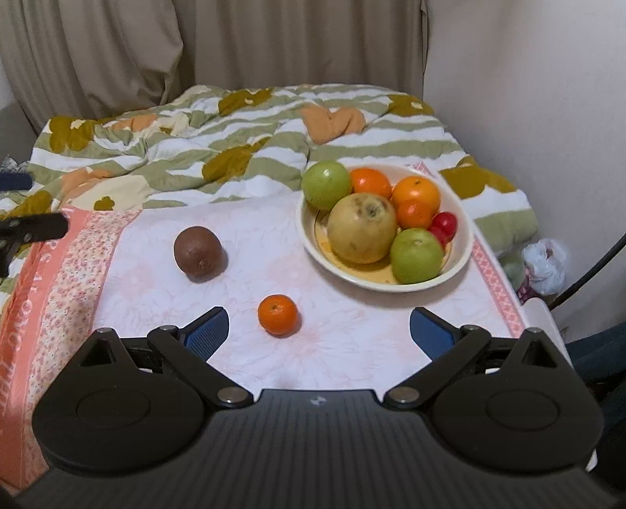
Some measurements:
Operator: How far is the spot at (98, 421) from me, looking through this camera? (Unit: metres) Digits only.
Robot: 0.038
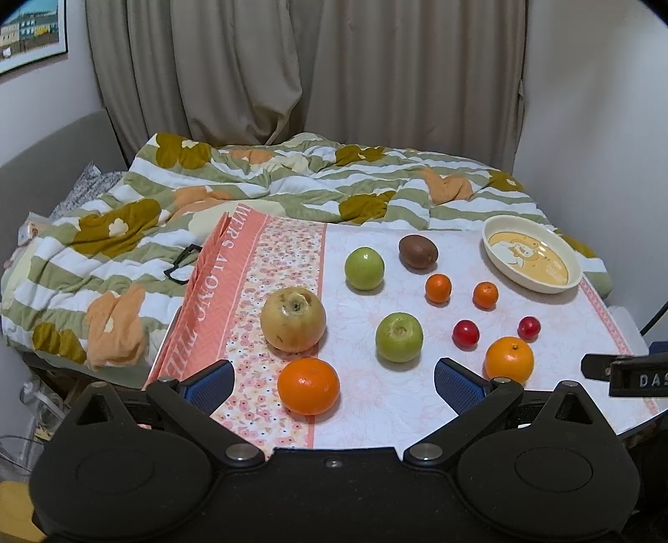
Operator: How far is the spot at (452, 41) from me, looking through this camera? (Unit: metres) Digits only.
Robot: 1.024
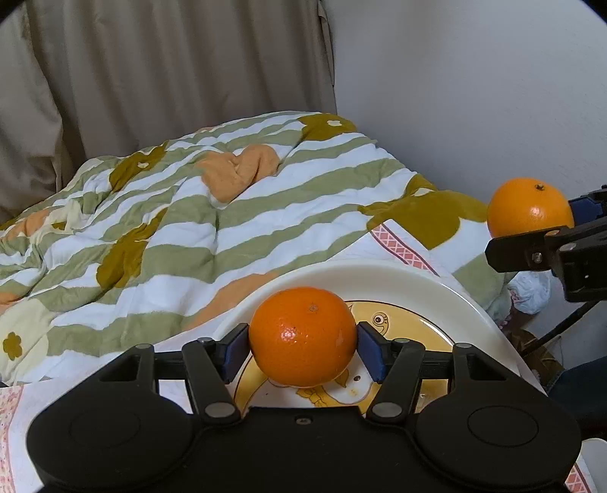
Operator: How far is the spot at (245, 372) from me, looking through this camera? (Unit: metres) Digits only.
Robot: 0.174
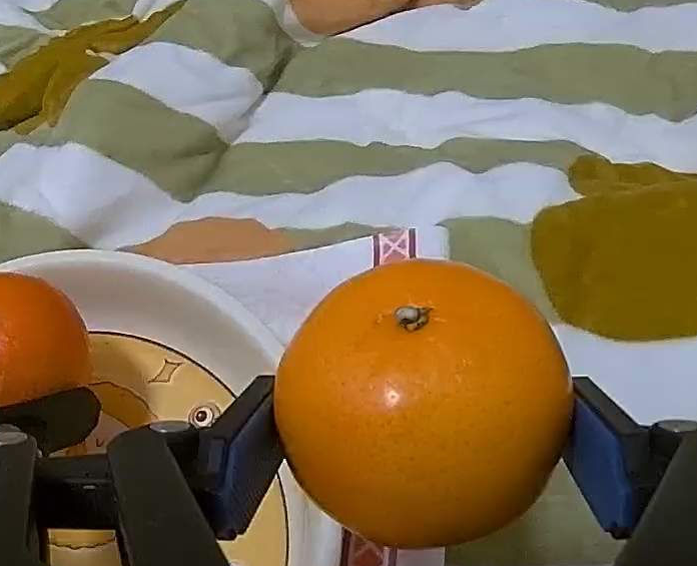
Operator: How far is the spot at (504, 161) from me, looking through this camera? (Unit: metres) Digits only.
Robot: 0.529
